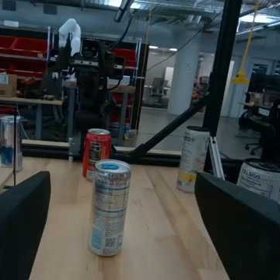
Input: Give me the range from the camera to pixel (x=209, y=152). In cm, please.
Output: 81.0 cm.
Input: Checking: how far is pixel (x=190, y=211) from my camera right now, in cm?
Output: 55.4 cm.
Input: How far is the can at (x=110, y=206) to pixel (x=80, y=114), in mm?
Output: 426 mm.
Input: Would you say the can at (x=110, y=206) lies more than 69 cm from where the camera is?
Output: No.
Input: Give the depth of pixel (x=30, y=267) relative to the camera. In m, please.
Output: 0.077 m.
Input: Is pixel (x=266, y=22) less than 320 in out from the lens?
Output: Yes.
